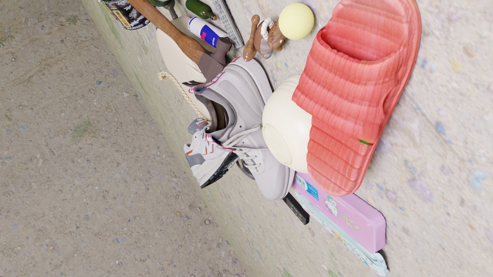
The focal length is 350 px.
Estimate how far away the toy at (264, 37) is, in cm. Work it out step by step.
Edges: (253, 15), (253, 58)
Actual span across the line of sight ≈ 5.9 cm
Span in the image = 58 − 15 = 43 px
Depth = focal length × actual span / span in the image = 350 × 5.9 / 43 = 48.0 cm
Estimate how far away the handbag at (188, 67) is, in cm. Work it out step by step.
Edges: (182, 16), (210, 118)
Actual span across the line of sight ≈ 23.4 cm
Span in the image = √((210 − 182)² + (118 − 16)²) = 106 px
Depth = focal length × actual span / span in the image = 350 × 23.4 / 106 = 77.3 cm
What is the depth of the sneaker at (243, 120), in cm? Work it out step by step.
Edges: (261, 65), (261, 192)
Actual span across the line of sight ≈ 21.5 cm
Span in the image = 192 − 65 = 127 px
Depth = focal length × actual span / span in the image = 350 × 21.5 / 127 = 59.3 cm
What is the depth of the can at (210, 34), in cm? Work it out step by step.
Edges: (194, 16), (229, 38)
Actual span across the line of sight ≈ 7.6 cm
Span in the image = √((229 − 194)² + (38 − 16)²) = 41 px
Depth = focal length × actual span / span in the image = 350 × 7.6 / 41 = 64.9 cm
